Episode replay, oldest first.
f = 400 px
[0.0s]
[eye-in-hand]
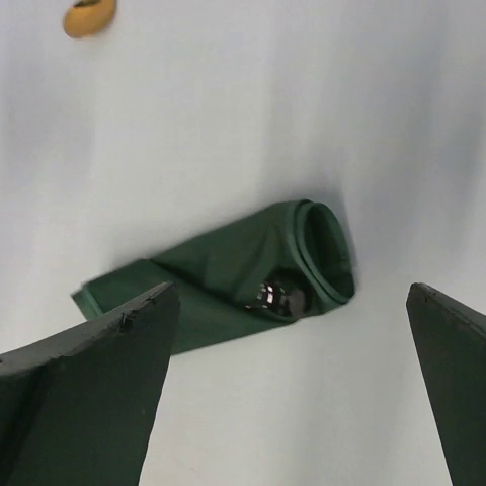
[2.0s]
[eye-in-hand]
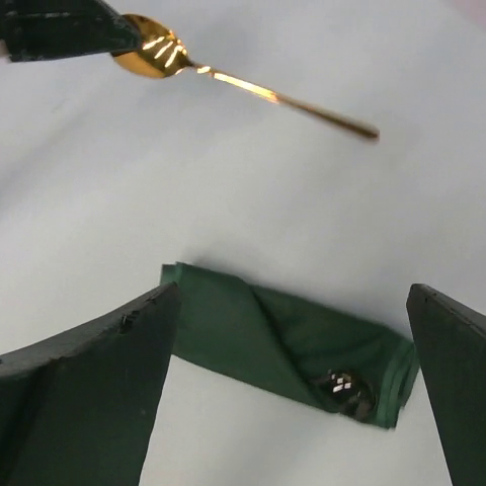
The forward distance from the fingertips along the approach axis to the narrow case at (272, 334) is 9.1 centimeters.
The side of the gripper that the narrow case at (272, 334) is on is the left.
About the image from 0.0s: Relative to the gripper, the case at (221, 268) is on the left.
